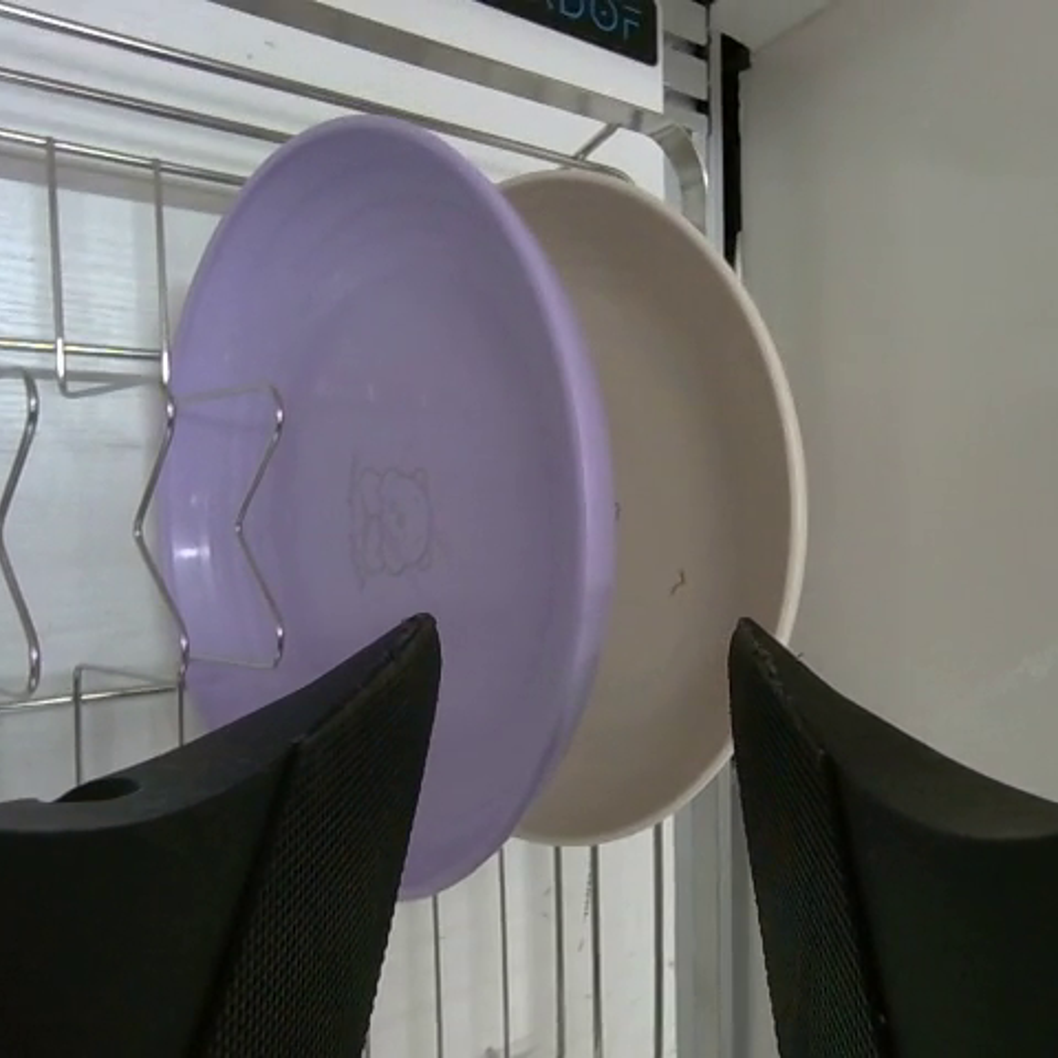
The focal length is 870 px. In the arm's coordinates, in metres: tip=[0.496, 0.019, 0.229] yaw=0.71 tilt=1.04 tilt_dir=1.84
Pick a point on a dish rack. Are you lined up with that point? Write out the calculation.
Dish rack: at (47, 391)
Spot straight below the gripper: (336, 598)
Offset right in the image: about -0.070 m
Offset up in the image: about 0.064 m
Image right, in the arm's axes = (cos(yaw), sin(yaw)) = (cos(0.71), sin(0.71)) = (0.758, 0.652)
Image up, in the arm's axes = (-sin(yaw), cos(yaw)) = (-0.652, 0.758)
Move = offset right * image right + offset up * image up = -0.070 * (0.758, 0.652) + 0.064 * (-0.652, 0.758) = (-0.095, 0.003) m
Goal = tip + move = (0.496, 0.019) + (-0.095, 0.003) = (0.401, 0.022) m
Distance to move = sqrt((-0.095)^2 + 0.003^2) = 0.095 m
Lined up (within 0.02 m)? 0.095 >= 0.02, so no
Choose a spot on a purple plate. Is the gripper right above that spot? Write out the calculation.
Purple plate: at (369, 285)
Spot straight below the gripper: (336, 598)
Offset right in the image: about -0.002 m
Offset up in the image: about 0.085 m
Image right, in the arm's axes = (cos(yaw), sin(yaw)) = (cos(0.71), sin(0.71)) = (0.758, 0.652)
Image up, in the arm's axes = (-sin(yaw), cos(yaw)) = (-0.652, 0.758)
Move = offset right * image right + offset up * image up = -0.002 * (0.758, 0.652) + 0.085 * (-0.652, 0.758) = (-0.057, 0.063) m
Goal = tip + move = (0.496, 0.019) + (-0.057, 0.063) = (0.439, 0.082) m
Distance to move = sqrt((-0.057)^2 + 0.063^2) = 0.085 m
Lined up (within 0.02 m)? 0.085 >= 0.02, so no
